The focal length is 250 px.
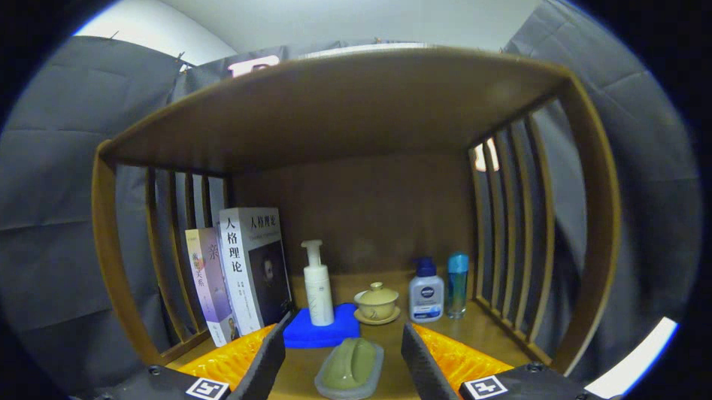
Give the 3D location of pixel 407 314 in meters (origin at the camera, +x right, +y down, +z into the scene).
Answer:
(0.102, 0.252, 0.422)

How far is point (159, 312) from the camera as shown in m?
0.58

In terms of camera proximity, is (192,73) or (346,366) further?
(192,73)

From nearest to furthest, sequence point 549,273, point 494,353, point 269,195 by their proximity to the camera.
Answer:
1. point 549,273
2. point 494,353
3. point 269,195

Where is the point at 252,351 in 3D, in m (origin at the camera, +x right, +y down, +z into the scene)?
(-0.052, 0.086, 0.094)

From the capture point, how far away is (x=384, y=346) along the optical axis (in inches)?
12.31

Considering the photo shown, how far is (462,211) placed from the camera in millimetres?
473

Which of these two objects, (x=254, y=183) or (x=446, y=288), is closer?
(x=446, y=288)

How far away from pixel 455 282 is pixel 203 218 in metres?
0.48

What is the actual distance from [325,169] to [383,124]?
0.22m

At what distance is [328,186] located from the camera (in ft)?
1.67

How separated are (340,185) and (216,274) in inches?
12.21

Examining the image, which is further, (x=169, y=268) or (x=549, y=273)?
(x=169, y=268)

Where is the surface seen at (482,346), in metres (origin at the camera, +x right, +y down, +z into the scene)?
(0.192, 0.239, 0.264)

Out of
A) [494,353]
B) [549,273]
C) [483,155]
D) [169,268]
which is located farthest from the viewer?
[483,155]

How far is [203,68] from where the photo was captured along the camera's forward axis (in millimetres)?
938

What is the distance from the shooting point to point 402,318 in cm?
41.0

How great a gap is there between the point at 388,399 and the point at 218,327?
0.28 m

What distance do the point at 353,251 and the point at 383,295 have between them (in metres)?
0.13

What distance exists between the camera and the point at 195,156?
322mm

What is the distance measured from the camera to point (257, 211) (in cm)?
38.1

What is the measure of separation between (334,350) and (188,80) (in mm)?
1437

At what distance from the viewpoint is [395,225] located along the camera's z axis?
489mm
